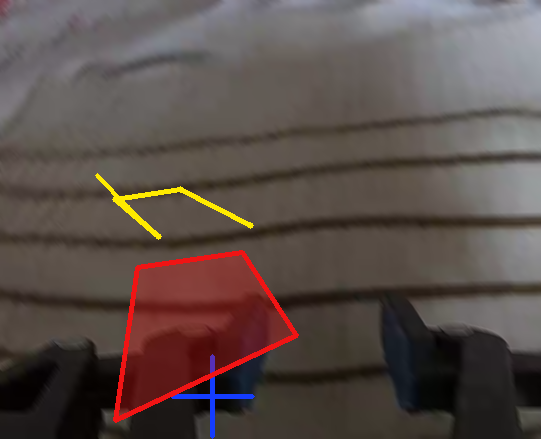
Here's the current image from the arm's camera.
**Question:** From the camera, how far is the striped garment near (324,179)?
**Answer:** It's 229 mm away.

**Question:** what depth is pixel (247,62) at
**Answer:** 303 mm.

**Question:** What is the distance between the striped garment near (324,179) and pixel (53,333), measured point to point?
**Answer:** 133 mm or so.

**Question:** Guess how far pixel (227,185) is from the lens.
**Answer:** It's about 237 mm away.

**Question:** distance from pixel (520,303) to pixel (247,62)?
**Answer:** That's roughly 199 mm.

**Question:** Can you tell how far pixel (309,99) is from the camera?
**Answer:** 267 mm.

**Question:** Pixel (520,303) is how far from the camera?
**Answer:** That's 176 mm.

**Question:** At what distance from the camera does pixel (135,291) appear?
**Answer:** It's 222 mm away.

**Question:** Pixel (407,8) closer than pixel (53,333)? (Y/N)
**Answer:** N

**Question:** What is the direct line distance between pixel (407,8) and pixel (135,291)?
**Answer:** It comes to 209 mm.

